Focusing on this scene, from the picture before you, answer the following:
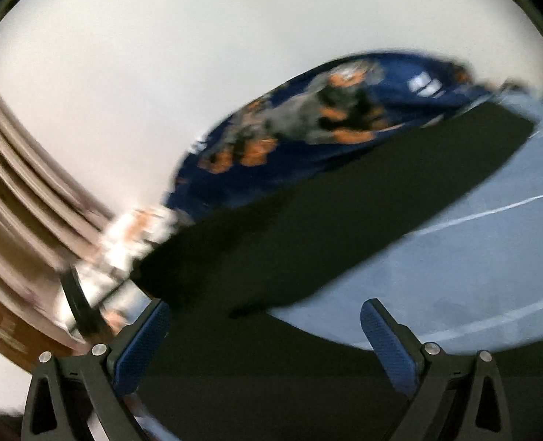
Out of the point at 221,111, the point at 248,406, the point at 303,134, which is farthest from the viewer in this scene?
the point at 221,111

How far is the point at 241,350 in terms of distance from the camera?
0.253 m

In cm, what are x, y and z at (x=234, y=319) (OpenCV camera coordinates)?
(-5.2, 13.9, 29.7)

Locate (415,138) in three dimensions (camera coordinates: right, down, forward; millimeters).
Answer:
(244, -143, 313)

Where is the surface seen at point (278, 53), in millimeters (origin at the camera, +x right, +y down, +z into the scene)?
(18, -378, 412)

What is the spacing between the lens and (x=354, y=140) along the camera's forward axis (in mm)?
347

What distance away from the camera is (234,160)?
464mm

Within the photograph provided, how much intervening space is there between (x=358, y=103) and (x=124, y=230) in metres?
0.882

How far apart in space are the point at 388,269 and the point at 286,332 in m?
0.141

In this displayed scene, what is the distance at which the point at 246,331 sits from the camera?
0.892 feet

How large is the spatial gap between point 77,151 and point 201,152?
698mm

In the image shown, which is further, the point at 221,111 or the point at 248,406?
the point at 221,111

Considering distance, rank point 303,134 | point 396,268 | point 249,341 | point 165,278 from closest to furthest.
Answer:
point 396,268 → point 249,341 → point 165,278 → point 303,134

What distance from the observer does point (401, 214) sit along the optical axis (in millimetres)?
263

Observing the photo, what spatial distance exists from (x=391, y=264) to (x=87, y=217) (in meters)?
1.216

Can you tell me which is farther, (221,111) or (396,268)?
(221,111)

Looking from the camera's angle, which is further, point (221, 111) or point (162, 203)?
point (162, 203)

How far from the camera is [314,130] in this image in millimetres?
362

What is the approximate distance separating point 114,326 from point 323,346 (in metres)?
0.652

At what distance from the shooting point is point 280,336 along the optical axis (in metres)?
0.245

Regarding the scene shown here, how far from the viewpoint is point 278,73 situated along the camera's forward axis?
448mm

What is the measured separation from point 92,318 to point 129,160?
0.656 m

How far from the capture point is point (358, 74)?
332 mm
